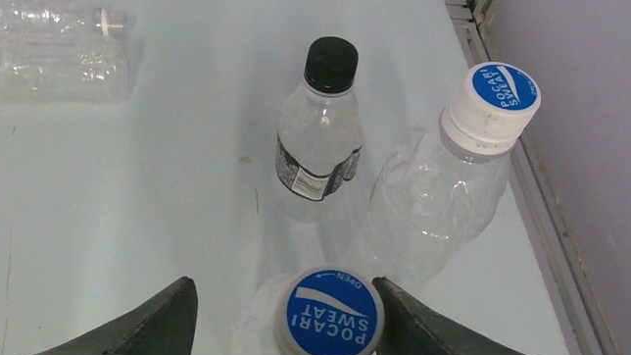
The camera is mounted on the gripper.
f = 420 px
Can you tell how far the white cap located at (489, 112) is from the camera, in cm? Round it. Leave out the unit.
15
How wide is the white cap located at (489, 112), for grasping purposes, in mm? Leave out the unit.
28
